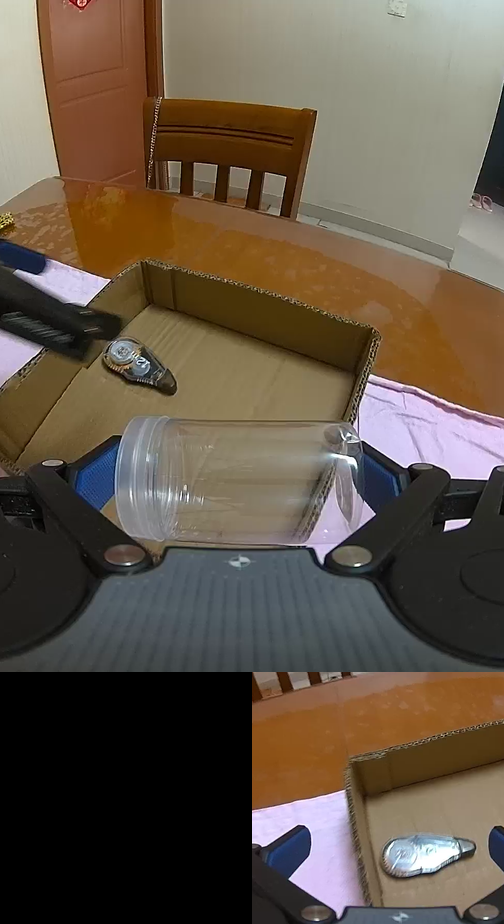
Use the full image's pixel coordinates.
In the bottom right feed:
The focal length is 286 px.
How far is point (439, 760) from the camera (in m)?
0.304
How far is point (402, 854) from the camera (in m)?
0.248
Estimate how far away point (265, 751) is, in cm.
39.1
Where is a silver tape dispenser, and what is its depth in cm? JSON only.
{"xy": [427, 853], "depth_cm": 24.8}
